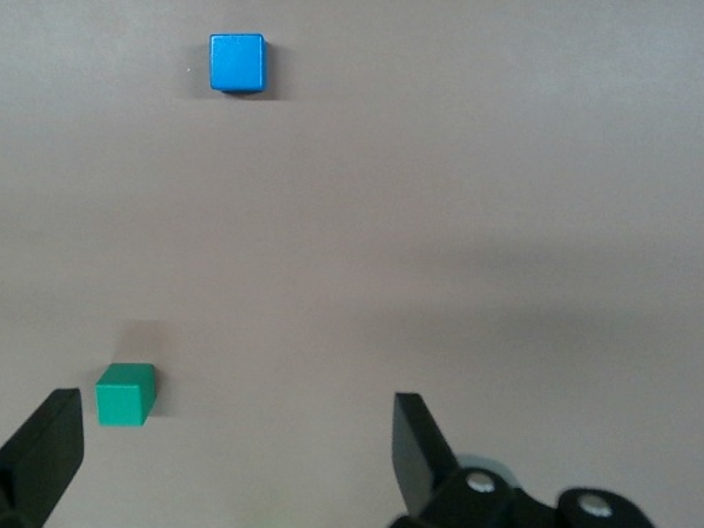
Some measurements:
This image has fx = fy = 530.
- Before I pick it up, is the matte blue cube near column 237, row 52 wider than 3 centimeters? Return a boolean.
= true
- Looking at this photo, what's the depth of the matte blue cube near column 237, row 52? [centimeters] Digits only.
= 48.8
